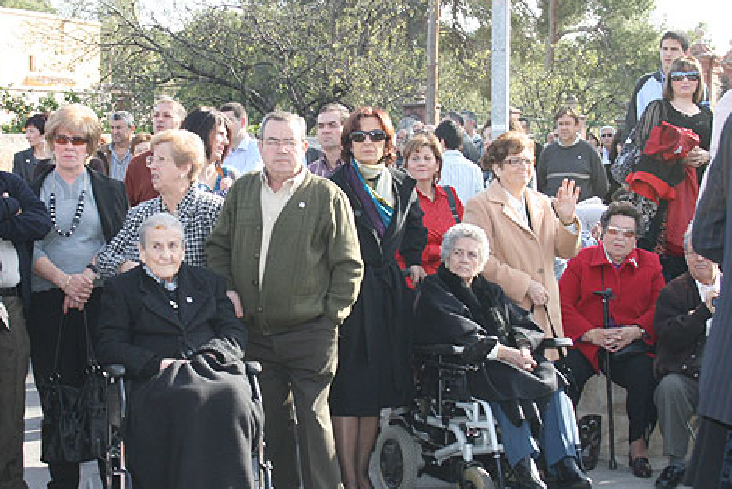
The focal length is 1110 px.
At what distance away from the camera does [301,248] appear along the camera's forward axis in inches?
204

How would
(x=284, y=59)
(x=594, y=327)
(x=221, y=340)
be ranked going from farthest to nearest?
(x=284, y=59)
(x=594, y=327)
(x=221, y=340)

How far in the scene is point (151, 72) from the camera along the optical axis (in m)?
21.8

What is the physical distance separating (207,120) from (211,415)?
7.43 feet

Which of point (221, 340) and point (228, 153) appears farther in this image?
point (228, 153)

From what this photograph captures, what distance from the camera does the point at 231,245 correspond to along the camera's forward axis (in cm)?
535

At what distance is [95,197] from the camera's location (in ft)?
19.0

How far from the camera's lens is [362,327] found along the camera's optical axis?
5.84 meters

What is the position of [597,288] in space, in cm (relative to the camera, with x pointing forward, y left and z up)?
(721, -148, -29)

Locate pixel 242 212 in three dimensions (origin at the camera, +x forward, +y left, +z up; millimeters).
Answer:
(5302, 591, 152)

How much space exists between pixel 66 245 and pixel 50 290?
25 centimetres

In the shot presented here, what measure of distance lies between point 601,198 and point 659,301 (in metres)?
3.76

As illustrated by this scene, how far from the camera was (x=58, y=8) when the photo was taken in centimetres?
2126

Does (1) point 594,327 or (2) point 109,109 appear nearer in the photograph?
(1) point 594,327

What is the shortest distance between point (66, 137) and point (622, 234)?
3540 millimetres

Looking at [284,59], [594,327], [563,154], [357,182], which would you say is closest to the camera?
[357,182]

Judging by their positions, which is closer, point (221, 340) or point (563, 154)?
point (221, 340)

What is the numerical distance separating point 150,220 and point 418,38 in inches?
915

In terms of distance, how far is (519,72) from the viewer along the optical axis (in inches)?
1142

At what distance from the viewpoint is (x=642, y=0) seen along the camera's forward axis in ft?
106

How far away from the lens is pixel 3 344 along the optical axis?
542 centimetres

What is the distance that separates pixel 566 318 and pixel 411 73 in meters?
15.8

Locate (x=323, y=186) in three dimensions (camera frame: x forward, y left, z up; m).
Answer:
(5.33, 0.21, 0.28)
